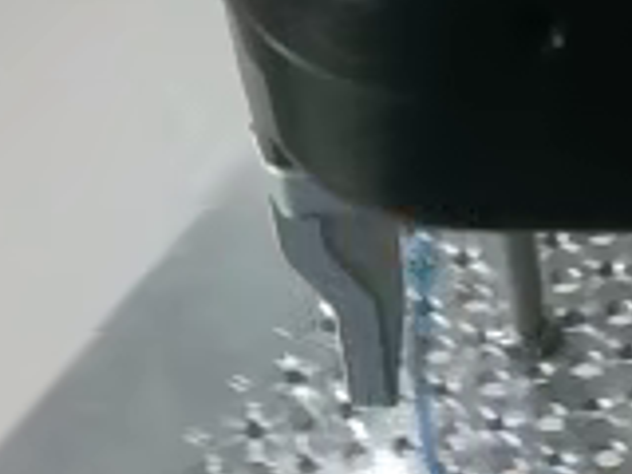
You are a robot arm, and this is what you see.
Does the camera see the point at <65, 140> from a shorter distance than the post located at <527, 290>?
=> No.
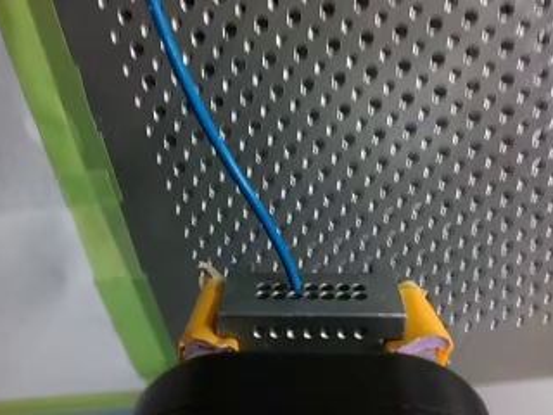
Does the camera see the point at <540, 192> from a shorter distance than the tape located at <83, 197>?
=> Yes.
